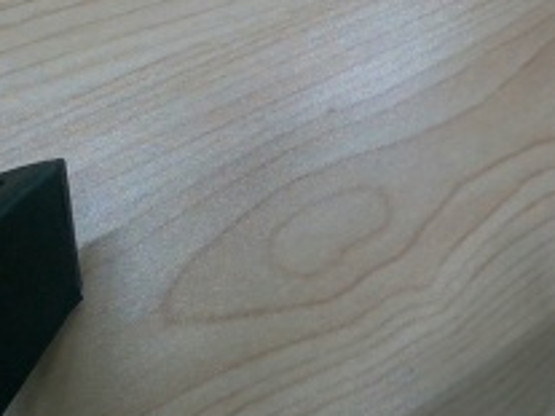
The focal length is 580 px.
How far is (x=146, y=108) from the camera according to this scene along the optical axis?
111 mm

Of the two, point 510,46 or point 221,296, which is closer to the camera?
point 221,296

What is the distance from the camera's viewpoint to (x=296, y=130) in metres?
0.11

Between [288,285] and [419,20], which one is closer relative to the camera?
[288,285]

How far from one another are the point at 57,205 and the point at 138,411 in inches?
1.34

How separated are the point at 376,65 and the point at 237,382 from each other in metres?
0.07

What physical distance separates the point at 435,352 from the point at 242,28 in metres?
0.07

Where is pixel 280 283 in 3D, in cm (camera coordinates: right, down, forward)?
(0.1, 1.3, 10.0)

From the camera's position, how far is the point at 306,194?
10.6 cm

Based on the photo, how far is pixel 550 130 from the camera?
4.56 inches

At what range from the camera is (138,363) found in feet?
0.31

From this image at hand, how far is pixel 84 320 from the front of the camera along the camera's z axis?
9.6cm

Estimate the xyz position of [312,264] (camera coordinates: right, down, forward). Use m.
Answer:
(0.006, 0.010, 0.102)

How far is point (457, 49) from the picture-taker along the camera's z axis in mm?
122

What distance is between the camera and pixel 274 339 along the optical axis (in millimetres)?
97

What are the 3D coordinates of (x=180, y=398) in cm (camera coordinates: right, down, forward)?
(-1.5, 2.9, 9.3)

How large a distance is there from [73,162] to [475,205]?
0.244 feet

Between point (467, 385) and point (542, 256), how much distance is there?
0.03m

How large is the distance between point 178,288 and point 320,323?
0.080ft

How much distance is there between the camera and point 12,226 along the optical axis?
2.83 inches
